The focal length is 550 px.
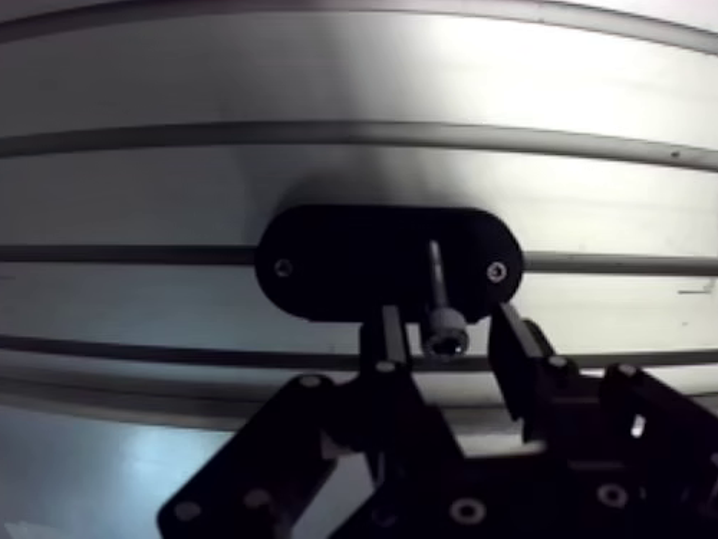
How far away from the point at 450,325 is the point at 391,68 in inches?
3.63

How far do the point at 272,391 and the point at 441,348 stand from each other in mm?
102

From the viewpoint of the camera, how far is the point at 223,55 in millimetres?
185

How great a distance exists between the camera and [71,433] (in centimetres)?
24.8

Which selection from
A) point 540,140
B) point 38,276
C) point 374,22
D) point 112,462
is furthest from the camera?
point 112,462

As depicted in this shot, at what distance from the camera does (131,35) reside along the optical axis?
0.181 meters

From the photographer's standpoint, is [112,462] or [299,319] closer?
[299,319]

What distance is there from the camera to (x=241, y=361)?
24.4cm

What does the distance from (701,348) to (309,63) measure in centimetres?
22.8

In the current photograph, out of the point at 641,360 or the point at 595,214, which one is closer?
the point at 595,214

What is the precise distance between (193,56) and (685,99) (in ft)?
0.634

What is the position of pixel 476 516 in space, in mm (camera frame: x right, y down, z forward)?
(18, 39, 79)

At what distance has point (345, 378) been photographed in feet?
0.798

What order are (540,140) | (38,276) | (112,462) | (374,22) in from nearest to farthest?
(374,22) < (540,140) < (38,276) < (112,462)

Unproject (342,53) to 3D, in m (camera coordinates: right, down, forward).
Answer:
(-0.006, -0.076, 0.185)

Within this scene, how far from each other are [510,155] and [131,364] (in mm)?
192

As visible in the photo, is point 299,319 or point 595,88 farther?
point 299,319

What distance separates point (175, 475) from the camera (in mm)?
258

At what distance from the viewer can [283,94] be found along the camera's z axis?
0.191 m

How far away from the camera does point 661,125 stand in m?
0.193

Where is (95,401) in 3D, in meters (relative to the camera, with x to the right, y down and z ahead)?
(-0.131, 0.066, 0.246)

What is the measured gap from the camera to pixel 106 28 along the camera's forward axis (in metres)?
0.179

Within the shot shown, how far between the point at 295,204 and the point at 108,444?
0.522 feet
